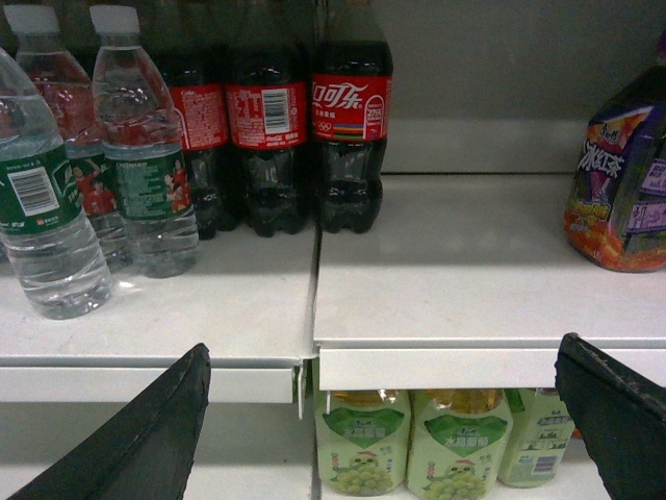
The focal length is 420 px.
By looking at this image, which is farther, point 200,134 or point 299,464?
point 299,464

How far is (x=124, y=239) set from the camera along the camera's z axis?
0.390m

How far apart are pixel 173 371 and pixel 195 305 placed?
0.945 feet

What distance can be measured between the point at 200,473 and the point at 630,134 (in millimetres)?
560

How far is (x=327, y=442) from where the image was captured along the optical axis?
42.4 cm

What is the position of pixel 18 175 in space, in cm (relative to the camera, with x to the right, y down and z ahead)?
(-21.5, -5.5, 27.6)

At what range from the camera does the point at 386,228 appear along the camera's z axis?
46.4 centimetres

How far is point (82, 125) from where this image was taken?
334mm

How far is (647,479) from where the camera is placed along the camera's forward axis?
0.074 meters

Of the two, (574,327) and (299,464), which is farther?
(299,464)

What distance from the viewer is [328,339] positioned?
11.99 inches

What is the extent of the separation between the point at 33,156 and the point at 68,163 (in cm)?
2.8

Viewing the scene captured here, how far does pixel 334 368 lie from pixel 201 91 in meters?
0.278

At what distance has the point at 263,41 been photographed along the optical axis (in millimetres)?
373

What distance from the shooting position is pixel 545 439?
0.425 m

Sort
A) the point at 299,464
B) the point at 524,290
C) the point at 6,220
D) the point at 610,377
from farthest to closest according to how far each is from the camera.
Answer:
1. the point at 299,464
2. the point at 524,290
3. the point at 6,220
4. the point at 610,377

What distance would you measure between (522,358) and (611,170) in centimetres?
18.9

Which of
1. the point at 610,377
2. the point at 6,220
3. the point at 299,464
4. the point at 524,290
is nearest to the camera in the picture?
the point at 610,377

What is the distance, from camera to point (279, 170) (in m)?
0.421

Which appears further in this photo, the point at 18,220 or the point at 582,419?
the point at 18,220

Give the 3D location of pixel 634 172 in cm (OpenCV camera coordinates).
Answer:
(24.3, -7.1, 34.2)

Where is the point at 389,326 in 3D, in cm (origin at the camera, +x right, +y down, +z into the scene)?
(3.8, 5.2, 31.9)
